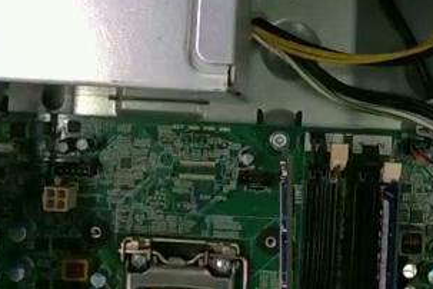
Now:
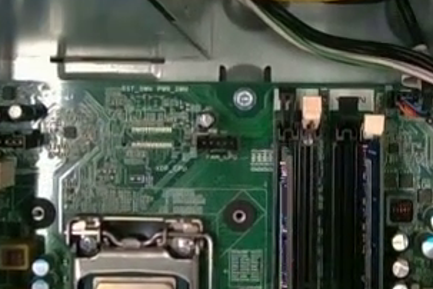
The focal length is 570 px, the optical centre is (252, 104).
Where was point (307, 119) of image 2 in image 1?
[335, 163]
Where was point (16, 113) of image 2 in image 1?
[83, 146]
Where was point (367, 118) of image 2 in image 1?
[387, 164]
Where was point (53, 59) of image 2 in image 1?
[112, 97]
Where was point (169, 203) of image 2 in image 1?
[210, 228]
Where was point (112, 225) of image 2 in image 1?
[160, 245]
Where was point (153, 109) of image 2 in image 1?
[199, 146]
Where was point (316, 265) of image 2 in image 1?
[336, 287]
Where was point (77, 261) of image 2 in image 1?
[129, 275]
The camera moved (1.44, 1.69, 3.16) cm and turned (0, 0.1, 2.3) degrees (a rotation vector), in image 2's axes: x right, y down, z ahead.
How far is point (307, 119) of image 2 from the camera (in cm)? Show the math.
Same point in image 1: (335, 163)
Lens distortion: small
With the camera's turn undone = (335, 163) rotated by (0, -0.1, -2.3) degrees = (336, 160)
Shift in y = 160 - 119 = 41 px
Pixels from centre = 160 - 104 = 56 px
Depth = (focal length * move down - pixels from centre * move ahead) / shift = (570 * 1.69 - 56 * 3.16) / 41 = (963.3 - 176.96) / 41 = 786.34 / 41 = 19.2 cm
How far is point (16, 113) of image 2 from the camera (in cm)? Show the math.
Same point in image 1: (83, 146)
Lens distortion: small
With the camera's turn undone = (83, 146) rotated by (0, -0.1, -2.3) degrees = (84, 153)
Shift in x = 84 - 16 = 68 px
Pixels from centre = 84 - 252 = -168 px
Depth = (focal length * move right - pixels from centre * move ahead) / shift = (570 * 1.44 - (-168) * 3.16) / 68 = (820.8 - (-530.88)) / 68 = 1351.68 / 68 = 19.9 cm
